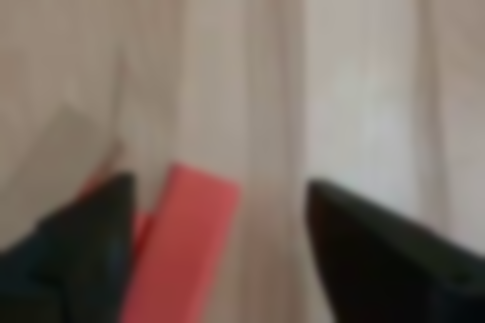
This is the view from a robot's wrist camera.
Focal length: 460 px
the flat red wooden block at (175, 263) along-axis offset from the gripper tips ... 3 centimetres
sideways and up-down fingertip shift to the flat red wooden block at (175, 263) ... left 1 centimetre, down 4 centimetres
